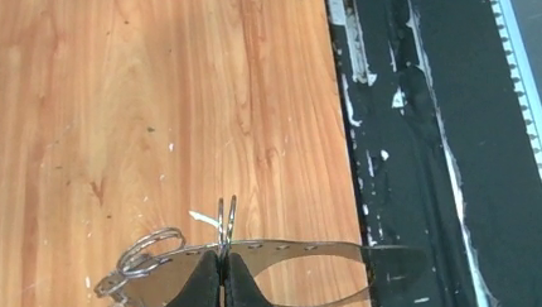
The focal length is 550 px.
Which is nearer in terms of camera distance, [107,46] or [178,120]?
[178,120]

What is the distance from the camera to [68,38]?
502mm

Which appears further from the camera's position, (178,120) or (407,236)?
(178,120)

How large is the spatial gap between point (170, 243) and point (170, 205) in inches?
1.18

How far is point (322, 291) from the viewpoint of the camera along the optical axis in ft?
1.230

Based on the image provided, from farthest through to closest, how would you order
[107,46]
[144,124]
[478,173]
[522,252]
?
1. [107,46]
2. [144,124]
3. [478,173]
4. [522,252]

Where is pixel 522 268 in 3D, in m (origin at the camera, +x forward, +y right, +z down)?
(0.354, 0.159, 0.073)

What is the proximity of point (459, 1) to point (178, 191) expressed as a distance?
0.258 m

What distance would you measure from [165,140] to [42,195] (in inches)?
4.62

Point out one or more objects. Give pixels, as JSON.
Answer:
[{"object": "keyring", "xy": [136, 257]}]

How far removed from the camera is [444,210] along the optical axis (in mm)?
379

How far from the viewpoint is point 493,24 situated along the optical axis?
42.0 cm

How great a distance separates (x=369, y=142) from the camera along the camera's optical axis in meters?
0.407

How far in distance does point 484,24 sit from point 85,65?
0.332 m

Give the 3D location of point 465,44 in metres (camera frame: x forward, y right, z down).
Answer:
(0.419, 0.142, -0.079)

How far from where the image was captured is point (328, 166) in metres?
0.407

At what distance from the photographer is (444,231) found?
373mm

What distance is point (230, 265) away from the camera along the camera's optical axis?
5.16 inches
